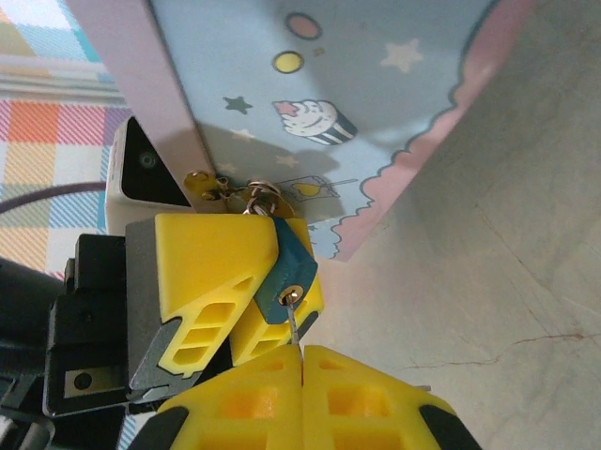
By how much does the camera's distance to the padlock at [282, 271] exceed its distance to the surface at [208, 399] (centimetres)?

roughly 3.8 cm

From the camera, how far is the tin at [376, 93] (centimetres)?

roughly 7.4 cm

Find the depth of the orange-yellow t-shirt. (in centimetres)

not found

Measure the surface at [565, 121] to the key at [292, 326], straight line. (in centimetres)

roughly 10.2 cm

